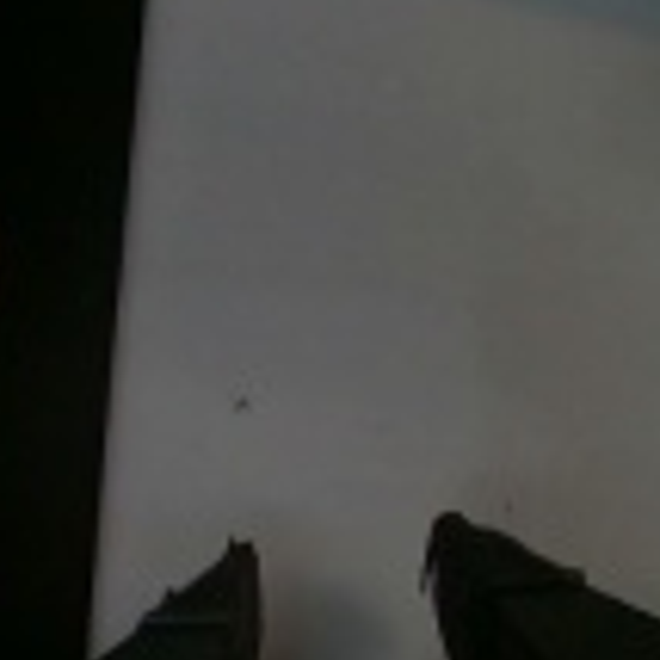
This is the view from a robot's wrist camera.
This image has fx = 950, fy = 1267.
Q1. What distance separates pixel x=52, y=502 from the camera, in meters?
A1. about 0.17 meters

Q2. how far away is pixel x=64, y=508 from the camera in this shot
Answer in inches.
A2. about 7 inches

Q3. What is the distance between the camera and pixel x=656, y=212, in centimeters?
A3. about 18 centimeters

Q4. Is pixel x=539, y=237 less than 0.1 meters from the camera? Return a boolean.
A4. false

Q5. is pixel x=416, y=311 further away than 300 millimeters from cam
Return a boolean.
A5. false

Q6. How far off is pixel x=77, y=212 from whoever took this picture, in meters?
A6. about 0.18 meters

